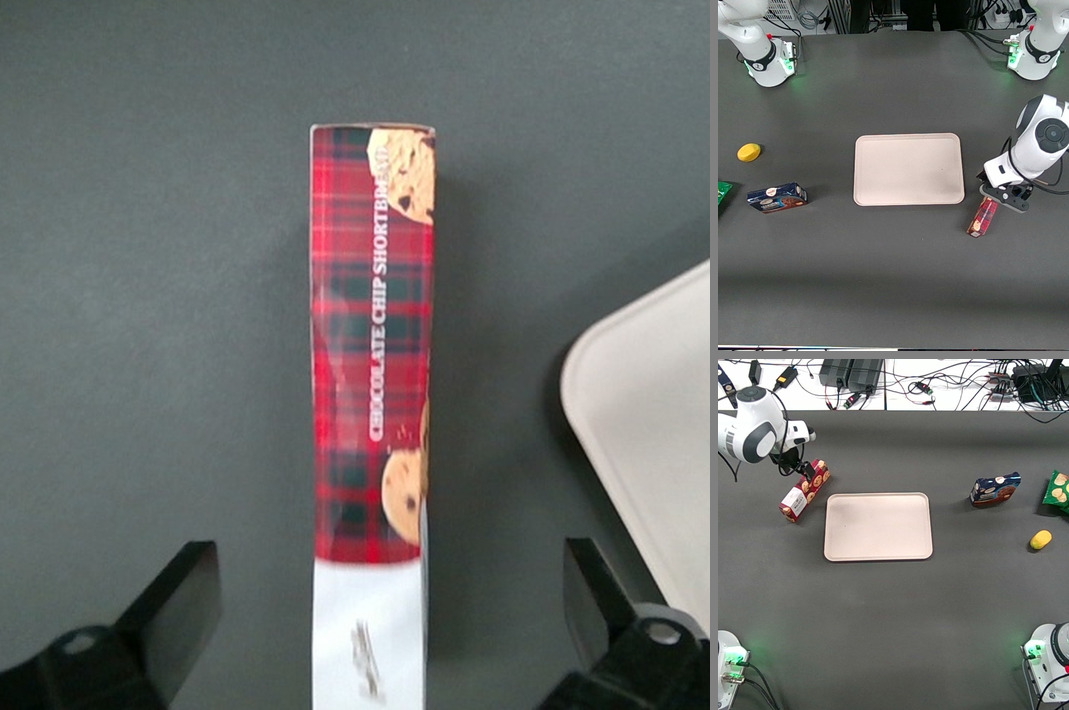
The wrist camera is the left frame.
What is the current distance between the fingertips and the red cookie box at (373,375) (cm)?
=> About 5.3 centimeters from the red cookie box at (373,375).
